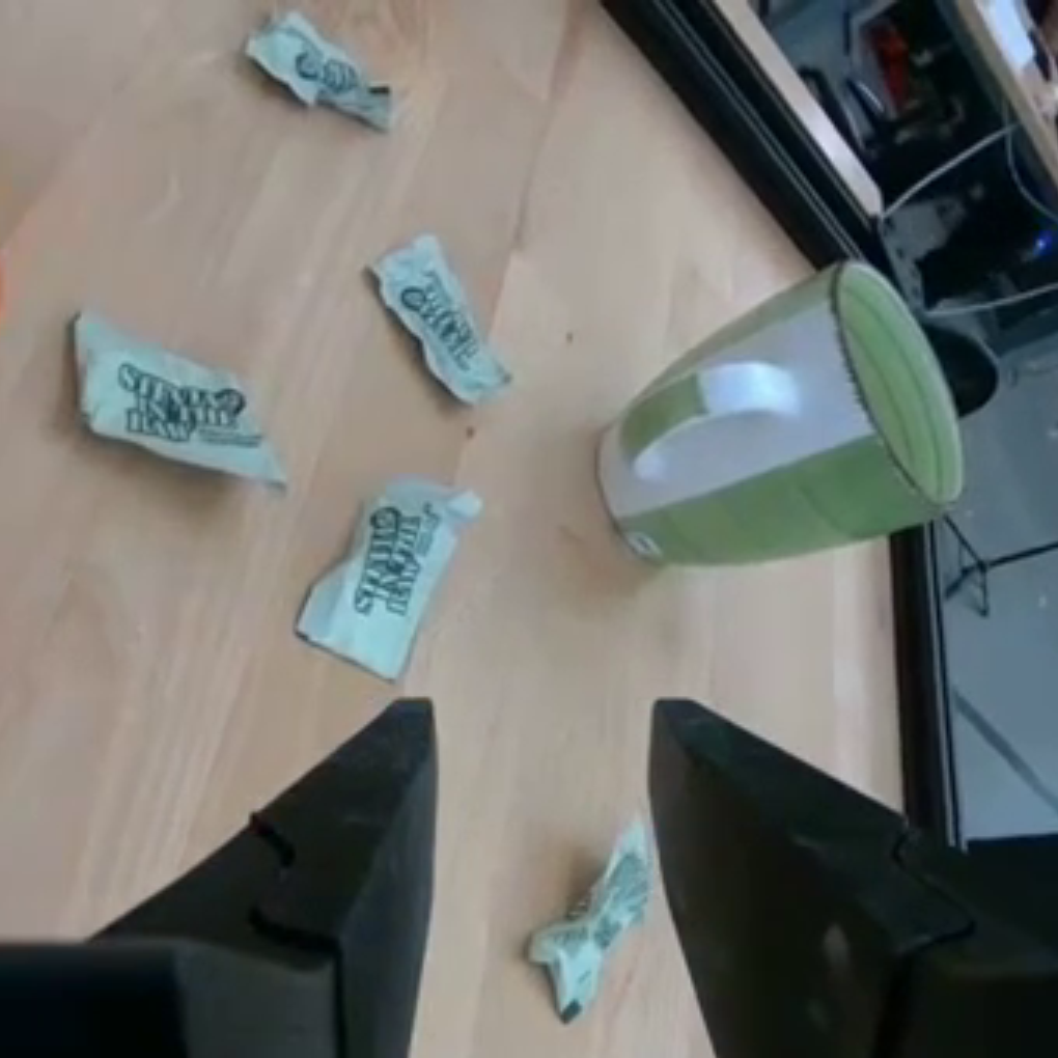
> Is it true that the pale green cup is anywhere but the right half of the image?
no
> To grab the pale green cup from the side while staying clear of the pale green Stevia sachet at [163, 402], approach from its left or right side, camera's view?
right
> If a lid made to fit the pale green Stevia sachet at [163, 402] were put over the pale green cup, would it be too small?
yes
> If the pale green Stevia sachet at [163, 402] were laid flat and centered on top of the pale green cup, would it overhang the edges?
no
